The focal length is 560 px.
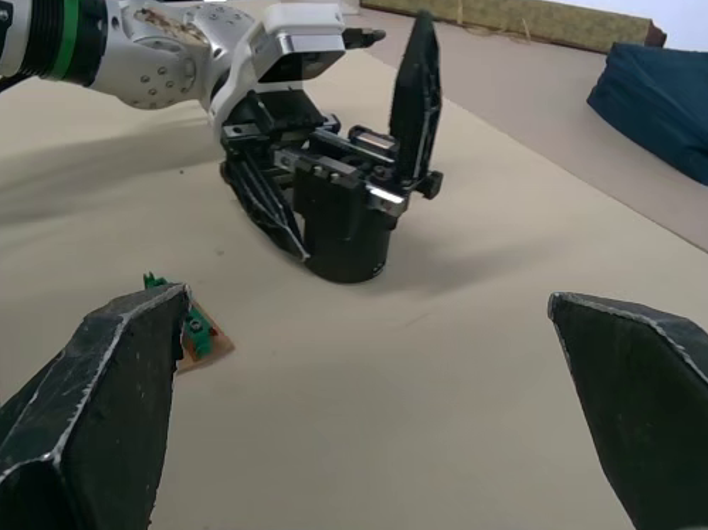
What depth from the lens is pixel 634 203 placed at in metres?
0.40

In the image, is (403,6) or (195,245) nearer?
(195,245)

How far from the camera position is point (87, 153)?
0.37m

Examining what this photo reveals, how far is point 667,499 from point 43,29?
33.2 cm

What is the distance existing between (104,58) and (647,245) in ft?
1.12

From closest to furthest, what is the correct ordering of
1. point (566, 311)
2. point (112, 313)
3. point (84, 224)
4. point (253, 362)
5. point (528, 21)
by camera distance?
point (112, 313) → point (566, 311) → point (253, 362) → point (84, 224) → point (528, 21)

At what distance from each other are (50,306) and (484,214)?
0.25 meters

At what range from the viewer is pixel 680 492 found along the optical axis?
2.81 inches

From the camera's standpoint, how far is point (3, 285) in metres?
0.26

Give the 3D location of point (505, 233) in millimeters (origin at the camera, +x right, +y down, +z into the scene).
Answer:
(94, -20, 346)

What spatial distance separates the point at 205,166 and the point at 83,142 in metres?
0.09

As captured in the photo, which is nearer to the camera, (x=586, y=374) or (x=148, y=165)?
(x=586, y=374)

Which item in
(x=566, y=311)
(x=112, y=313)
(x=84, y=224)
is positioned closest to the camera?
(x=112, y=313)

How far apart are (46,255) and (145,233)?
5.0 cm

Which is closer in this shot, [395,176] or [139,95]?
[395,176]

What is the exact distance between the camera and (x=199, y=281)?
27.7cm

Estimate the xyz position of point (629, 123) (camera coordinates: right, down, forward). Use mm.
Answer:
(246, -126, 499)

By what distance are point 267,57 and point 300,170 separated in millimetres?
65

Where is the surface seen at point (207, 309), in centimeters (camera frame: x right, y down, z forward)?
(-6.8, 2.1, 26.2)

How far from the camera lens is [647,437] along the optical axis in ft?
0.25

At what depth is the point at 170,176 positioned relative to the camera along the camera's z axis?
35.5 cm

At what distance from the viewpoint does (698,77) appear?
50.6cm

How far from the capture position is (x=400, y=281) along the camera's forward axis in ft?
0.97
